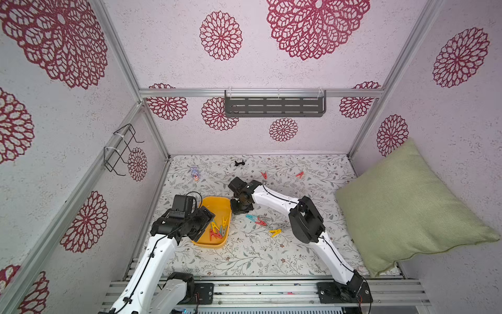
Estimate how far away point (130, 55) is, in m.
0.834
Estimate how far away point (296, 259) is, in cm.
84.4
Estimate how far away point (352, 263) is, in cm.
83.4
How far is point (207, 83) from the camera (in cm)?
93.4
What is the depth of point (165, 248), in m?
0.490
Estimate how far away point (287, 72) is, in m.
0.896
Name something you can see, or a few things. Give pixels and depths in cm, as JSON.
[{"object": "yellow clothespin", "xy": [275, 232], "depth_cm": 91.3}, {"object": "green pillow", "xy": [400, 205], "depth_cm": 70.7}]
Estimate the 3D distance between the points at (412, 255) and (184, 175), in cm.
110.4
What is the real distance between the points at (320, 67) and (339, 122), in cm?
36.0
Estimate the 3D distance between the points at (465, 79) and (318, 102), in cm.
48.9
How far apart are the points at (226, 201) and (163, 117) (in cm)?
58.2
